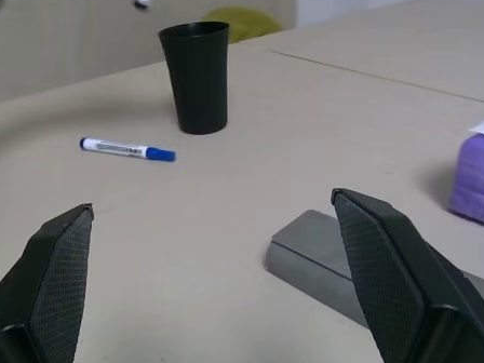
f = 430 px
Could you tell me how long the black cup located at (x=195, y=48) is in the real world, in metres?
0.134
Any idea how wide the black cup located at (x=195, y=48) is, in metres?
0.066
